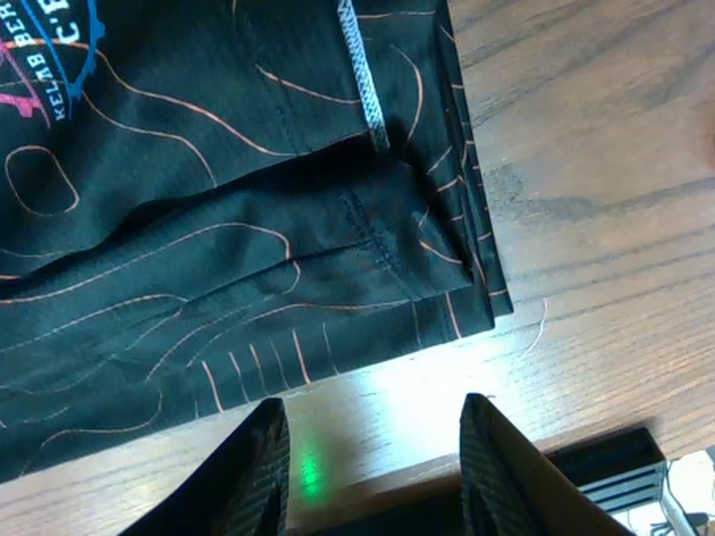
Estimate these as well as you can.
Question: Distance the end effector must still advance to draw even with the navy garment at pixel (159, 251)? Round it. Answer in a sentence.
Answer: Depth-wise, along the approach, the navy garment at pixel (159, 251) lies in front of the fingers by 5 cm.

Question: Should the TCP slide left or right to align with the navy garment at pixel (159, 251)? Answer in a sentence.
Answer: Relative to the end effector, the navy garment at pixel (159, 251) falls on the left.

